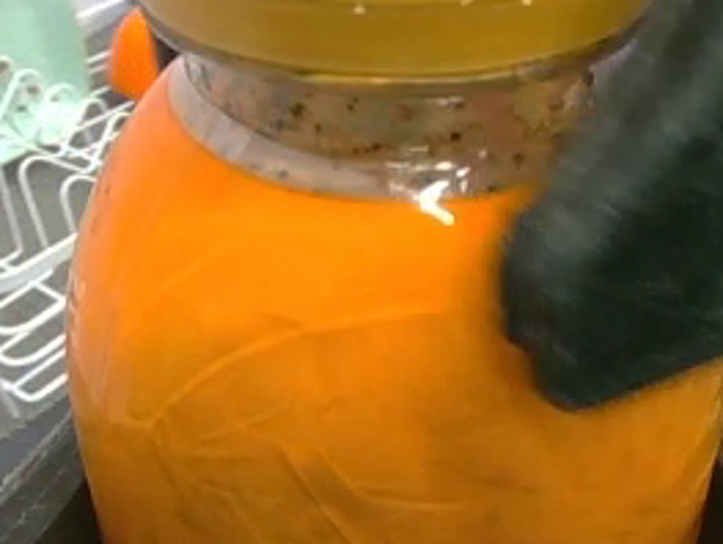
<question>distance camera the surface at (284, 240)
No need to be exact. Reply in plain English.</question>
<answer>It's roughly 8cm from the lens.</answer>
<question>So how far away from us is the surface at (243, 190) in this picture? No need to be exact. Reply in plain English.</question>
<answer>It's roughly 8cm from the lens.</answer>
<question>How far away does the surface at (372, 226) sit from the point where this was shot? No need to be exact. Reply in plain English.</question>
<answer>Roughly 8cm from the viewpoint.</answer>
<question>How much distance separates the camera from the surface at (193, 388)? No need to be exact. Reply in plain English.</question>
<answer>Roughly 8cm.</answer>
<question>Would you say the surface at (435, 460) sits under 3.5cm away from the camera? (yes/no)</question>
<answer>No.</answer>
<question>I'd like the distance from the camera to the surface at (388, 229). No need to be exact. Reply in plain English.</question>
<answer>Roughly 8cm from the viewpoint.</answer>
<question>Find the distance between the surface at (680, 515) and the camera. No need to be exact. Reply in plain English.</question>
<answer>The depth is 10cm.</answer>
